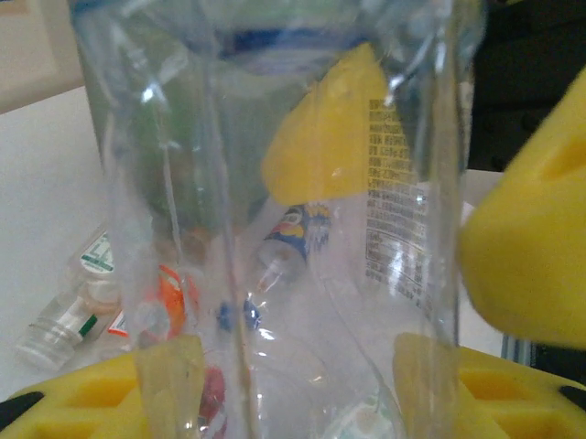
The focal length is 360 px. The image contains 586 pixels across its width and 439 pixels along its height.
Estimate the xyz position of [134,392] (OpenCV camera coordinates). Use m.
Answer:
(-0.029, 0.032, 0.065)

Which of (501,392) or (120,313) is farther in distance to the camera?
(120,313)

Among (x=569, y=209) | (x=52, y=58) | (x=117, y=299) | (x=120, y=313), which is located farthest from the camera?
(x=52, y=58)

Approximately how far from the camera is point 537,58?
103 mm

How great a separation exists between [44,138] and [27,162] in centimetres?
4.5

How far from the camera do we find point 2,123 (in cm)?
44.7

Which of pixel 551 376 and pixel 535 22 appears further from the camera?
pixel 535 22

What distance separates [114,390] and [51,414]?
13 mm

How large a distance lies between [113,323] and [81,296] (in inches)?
1.75

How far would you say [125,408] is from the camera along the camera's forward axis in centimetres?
5.9

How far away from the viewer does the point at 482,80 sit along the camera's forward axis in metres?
0.119

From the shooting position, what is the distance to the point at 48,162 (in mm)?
433

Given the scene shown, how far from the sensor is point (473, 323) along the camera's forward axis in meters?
0.476

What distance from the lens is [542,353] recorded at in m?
0.458

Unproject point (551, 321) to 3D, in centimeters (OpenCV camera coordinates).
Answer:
(2.7, 1.1, 3.7)

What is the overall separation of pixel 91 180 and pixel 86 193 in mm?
21

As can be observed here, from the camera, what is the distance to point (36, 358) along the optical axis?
10.87 inches
